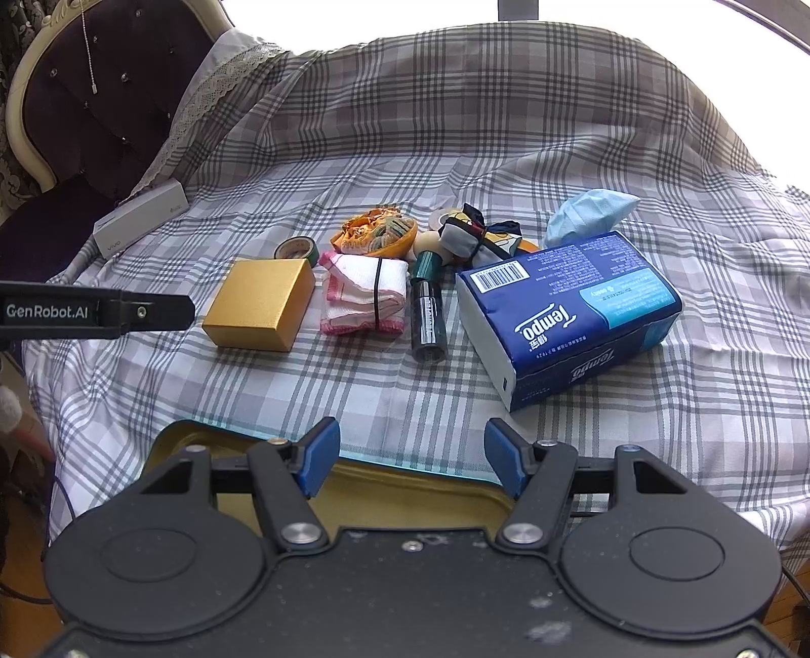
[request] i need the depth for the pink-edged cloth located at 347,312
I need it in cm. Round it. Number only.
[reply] 30
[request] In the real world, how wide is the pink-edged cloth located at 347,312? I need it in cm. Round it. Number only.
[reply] 7
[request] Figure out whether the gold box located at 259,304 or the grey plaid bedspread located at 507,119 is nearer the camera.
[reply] gold box
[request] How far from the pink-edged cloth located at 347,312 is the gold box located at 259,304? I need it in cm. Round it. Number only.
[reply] 9
